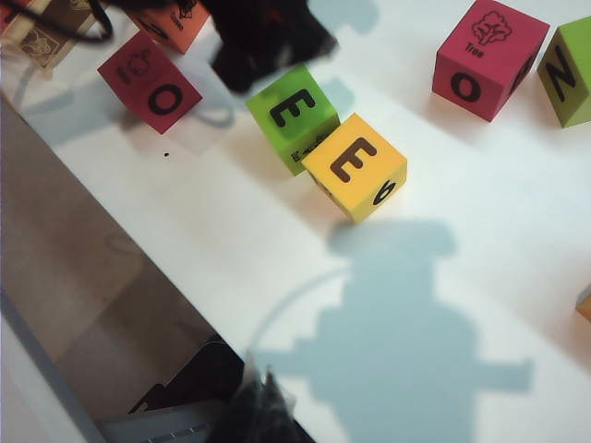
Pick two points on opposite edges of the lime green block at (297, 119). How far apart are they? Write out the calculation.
Real size: about 4.9 cm
Opposite edges: (269, 139), (327, 99)
Apparent size = sqrt((327 - 269)^2 + (139 - 99)^2) = 70 px
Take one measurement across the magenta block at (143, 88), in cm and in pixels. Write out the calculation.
Real size: about 4.9 cm
Opposite edges: (126, 104), (172, 63)
Apparent size = sqrt((172 - 126)^2 + (104 - 63)^2) = 62 px
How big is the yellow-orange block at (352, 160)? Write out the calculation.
Real size: about 6.1 cm
Opposite edges: (329, 135), (386, 197)
Apparent size = sqrt((386 - 329)^2 + (197 - 135)^2) = 84 px
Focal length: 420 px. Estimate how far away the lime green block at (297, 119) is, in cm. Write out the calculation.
Distance = focal length * real size / apparent size = 420 * 4.9 / 70 = 29.4 cm
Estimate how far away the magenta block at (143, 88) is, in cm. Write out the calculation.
Distance = focal length * real size / apparent size = 420 * 4.9 / 62 = 33.2 cm
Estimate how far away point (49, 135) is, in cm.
40.9
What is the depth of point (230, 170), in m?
0.35
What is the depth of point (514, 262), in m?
0.29
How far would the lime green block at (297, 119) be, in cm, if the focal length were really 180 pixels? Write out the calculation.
Distance = focal length * real size / apparent size = 180 * 4.9 / 70 = 12.6 cm
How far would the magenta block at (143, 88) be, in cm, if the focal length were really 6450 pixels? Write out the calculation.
Distance = focal length * real size / apparent size = 6450 * 4.9 / 62 = 509.8 cm
